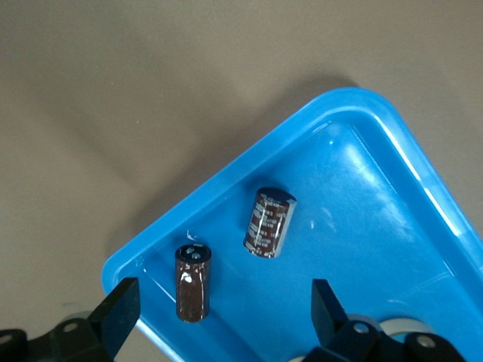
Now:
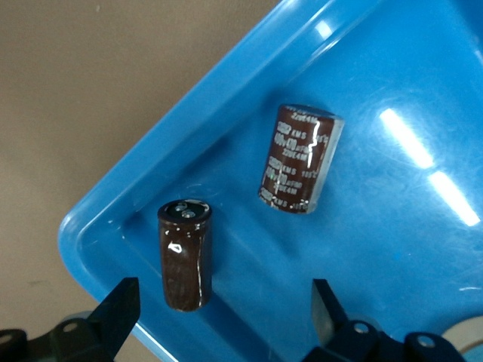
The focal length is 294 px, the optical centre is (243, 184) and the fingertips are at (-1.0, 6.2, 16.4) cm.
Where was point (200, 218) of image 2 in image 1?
[204, 259]
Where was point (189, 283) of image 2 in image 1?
[196, 303]
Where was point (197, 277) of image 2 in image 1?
[201, 298]
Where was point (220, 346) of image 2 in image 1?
[215, 348]
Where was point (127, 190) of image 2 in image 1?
[158, 240]
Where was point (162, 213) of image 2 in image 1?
[178, 255]
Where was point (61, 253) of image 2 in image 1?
[102, 282]
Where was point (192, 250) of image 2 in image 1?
[198, 280]
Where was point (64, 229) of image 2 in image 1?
[107, 267]
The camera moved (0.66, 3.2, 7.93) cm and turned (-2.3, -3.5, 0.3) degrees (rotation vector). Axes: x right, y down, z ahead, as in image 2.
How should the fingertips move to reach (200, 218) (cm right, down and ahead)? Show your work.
Same point in image 1: (204, 259)
Lens distortion: small
Corrected for the turn = (204, 259) rotated by (2.3, 3.5, -0.3) degrees = (223, 246)
Disparity in y = 246 - 218 = 28 px
Pixels from centre = 246 - 184 = 62 px
Depth = (focal length × move down - pixels from centre × move ahead) / disparity = (294 × 3.2 - 62 × 7.93) / 28 = (940.8 - 491.66) / 28 = 449.14 / 28 = 16.0 cm
Right of the camera = (x - centre x) × depth / focal length = (200 - 243) × 16.0 / 294 = -2.3 cm
Down from the camera = (y - centre y) × depth / focal length = (218 - 184) × 16.0 / 294 = 1.9 cm
From the fingertips = (right, down, depth) - fingertips = (-2.3, 1.9, 16.0) - (-1.0, 6.2, 16.4) = (-1.3, -4.3, -0.4) cm
Would the fingertips close on that exact spot? no
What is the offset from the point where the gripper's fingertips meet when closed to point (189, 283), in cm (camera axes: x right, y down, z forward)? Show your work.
Same point in image 1: (196, 303)
Lens distortion: small
Corrected for the turn = (196, 303) rotated by (2.3, 3.5, -0.3) degrees = (215, 289)
Disparity in x = 215 - 189 = 26 px
Pixels from centre = 215 - 243 = -28 px
Depth = (focal length × move right - pixels from centre × move ahead) / disparity = (294 × 0.66 - (-28) × 7.93) / 26 = (194.04 - (-222.04)) / 26 = 416.08 / 26 = 16.0 cm
Right of the camera = (x - centre x) × depth / focal length = (189 - 243) × 16.0 / 294 = -2.9 cm
Down from the camera = (y - centre y) × depth / focal length = (283 - 184) × 16.0 / 294 = 5.4 cm
From the fingertips = (right, down, depth) - fingertips = (-2.9, 5.4, 16.0) - (-1.0, 6.2, 16.4) = (-1.9, -0.8, -0.4) cm
Would the fingertips close on that exact spot? yes
